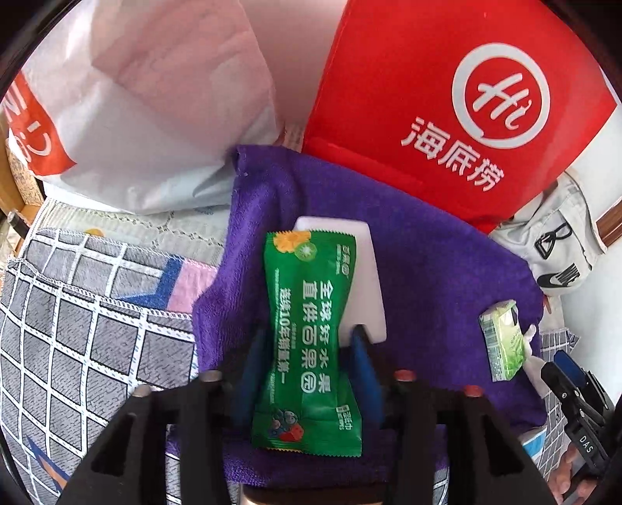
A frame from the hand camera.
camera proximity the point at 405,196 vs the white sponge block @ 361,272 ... the white sponge block @ 361,272
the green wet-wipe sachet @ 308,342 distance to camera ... 4.5 in
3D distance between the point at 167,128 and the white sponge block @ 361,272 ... 5.2 in
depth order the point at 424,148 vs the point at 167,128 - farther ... the point at 424,148
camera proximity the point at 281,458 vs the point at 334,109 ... the point at 281,458
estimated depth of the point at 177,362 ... 4.8 in
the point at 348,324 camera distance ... 5.0 in
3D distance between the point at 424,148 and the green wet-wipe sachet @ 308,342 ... 6.0 in
